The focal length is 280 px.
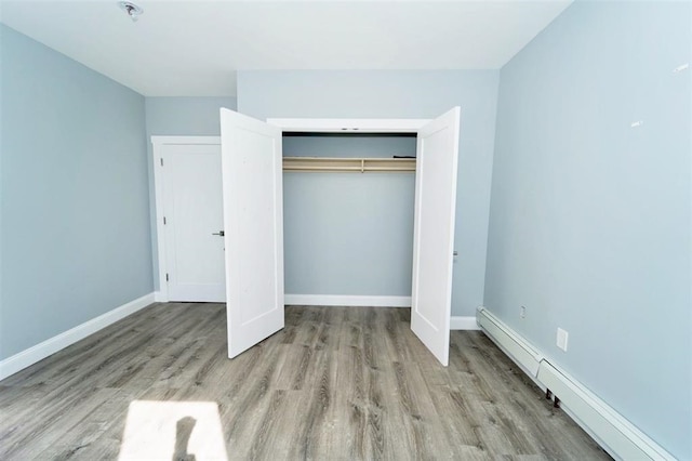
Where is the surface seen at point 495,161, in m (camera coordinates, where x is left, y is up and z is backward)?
(-1.49, 0.68, -2.74)

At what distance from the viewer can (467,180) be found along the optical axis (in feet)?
9.27

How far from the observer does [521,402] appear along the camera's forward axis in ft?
6.20

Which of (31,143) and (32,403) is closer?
(32,403)

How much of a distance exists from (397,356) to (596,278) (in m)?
1.55

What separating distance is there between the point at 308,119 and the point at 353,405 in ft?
8.29

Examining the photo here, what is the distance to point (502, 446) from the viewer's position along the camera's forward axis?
1540 mm

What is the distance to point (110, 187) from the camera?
9.96ft

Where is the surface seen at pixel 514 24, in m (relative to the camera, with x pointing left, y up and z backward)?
(-1.22, 1.50, -2.01)

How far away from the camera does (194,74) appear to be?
9.38 feet

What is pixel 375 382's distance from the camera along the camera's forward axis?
6.82 ft

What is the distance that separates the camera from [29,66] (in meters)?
2.25

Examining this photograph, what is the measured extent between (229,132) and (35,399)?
2296 mm

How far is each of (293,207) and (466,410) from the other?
2.64 m

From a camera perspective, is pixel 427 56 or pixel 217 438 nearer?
pixel 217 438

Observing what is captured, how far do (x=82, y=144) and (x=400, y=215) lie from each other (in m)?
3.41

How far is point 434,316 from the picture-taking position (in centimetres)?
245

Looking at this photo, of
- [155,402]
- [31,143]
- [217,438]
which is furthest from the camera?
[31,143]

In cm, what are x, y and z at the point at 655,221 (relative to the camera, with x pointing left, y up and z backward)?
(-145, 4, -129)

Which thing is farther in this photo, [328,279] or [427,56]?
[328,279]

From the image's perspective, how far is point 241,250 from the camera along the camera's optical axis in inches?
94.7

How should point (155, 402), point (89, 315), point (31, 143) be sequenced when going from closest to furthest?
point (155, 402), point (31, 143), point (89, 315)

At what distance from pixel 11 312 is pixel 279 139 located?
257cm
